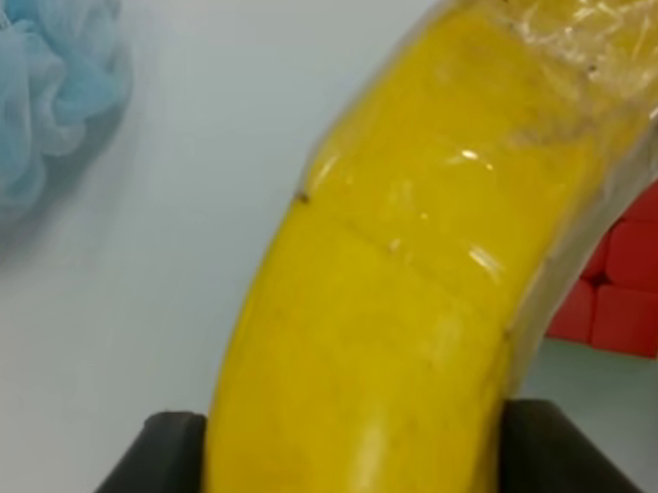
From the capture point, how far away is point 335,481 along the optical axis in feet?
0.30

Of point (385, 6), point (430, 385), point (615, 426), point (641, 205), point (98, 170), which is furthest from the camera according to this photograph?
point (98, 170)

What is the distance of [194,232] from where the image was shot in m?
0.39

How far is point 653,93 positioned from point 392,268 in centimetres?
3.0

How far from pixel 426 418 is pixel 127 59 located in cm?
33.4

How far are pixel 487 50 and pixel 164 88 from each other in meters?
0.31

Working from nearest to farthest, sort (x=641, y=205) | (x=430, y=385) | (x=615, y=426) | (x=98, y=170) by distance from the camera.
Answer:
(x=430, y=385)
(x=641, y=205)
(x=615, y=426)
(x=98, y=170)

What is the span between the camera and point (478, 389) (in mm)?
96

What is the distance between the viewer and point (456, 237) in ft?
0.32

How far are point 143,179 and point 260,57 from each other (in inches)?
2.54

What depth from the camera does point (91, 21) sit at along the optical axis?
37.1 cm

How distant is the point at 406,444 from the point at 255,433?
0.045ft

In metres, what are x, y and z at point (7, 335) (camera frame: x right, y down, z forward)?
(-0.126, 0.035, 0.413)

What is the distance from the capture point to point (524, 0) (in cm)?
10.1

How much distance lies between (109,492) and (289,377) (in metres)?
0.02

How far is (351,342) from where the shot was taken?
0.306 feet

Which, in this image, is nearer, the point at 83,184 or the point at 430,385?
the point at 430,385

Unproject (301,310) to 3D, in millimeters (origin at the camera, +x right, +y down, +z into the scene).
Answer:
(-3, 6, 95)

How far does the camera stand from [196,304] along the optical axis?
389 mm

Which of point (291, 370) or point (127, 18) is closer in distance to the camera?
point (291, 370)

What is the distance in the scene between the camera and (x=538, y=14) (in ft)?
0.33

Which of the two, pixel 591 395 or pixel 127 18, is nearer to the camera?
pixel 591 395

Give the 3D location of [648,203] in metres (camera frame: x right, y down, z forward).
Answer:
(0.086, -0.012, 0.285)
